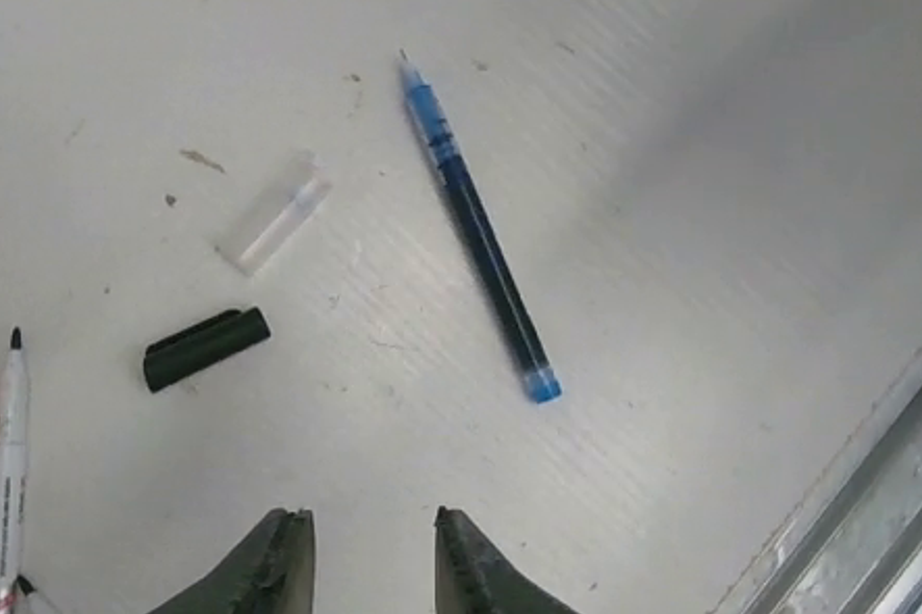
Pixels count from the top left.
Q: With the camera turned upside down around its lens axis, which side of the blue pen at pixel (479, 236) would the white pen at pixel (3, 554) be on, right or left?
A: right
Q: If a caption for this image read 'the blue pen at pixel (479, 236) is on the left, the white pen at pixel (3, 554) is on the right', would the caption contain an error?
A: yes
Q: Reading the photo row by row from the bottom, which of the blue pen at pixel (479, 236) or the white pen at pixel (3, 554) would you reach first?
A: the white pen
